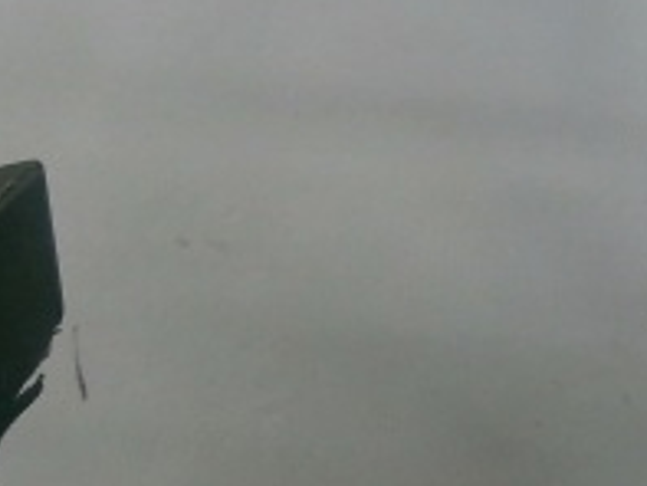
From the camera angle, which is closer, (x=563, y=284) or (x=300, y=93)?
(x=563, y=284)

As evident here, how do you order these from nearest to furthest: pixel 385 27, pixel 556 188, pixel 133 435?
pixel 133 435
pixel 556 188
pixel 385 27

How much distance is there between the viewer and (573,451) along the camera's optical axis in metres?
0.13

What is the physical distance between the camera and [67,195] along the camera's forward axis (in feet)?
0.50

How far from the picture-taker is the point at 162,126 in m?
0.16

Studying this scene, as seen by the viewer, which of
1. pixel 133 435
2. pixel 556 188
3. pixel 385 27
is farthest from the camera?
pixel 385 27

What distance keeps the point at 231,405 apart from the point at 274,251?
1.27 inches

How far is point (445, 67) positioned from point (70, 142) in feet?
0.29

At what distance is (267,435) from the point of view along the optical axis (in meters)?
0.13

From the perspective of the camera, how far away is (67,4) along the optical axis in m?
0.18

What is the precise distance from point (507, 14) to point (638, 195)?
57mm

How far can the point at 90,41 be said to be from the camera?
17.3 centimetres

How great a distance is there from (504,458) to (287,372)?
4.1cm

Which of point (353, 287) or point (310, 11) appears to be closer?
point (353, 287)

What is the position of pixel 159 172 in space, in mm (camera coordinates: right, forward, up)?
(-36, 155, 16)

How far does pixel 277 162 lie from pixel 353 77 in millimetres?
30

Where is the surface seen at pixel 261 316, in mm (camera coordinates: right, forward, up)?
(-12, 139, -14)

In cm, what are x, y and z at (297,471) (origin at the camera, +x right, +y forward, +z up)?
(-0.5, 12.6, -3.9)

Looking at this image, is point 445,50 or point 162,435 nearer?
point 162,435

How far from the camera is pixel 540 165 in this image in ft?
0.51

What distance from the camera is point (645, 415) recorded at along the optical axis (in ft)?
0.43

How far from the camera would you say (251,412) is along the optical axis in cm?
13.1

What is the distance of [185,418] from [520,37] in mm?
118
